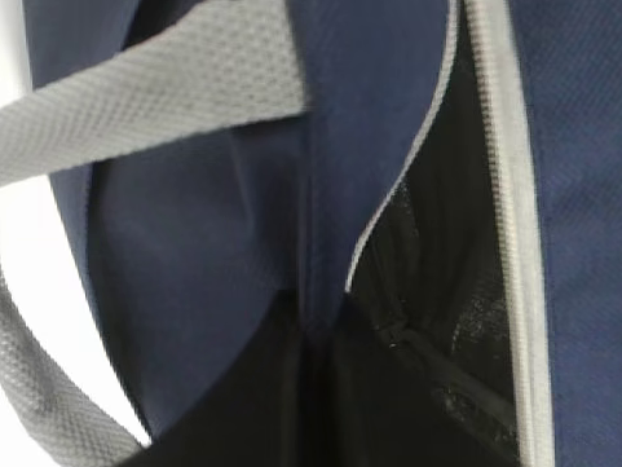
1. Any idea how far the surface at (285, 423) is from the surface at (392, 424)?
0.5 inches
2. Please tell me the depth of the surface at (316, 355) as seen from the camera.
3.9 inches
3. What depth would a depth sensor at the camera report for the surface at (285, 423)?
3.0 inches
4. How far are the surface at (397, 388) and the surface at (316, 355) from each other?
0.7 inches
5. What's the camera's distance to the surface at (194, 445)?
2.8 inches
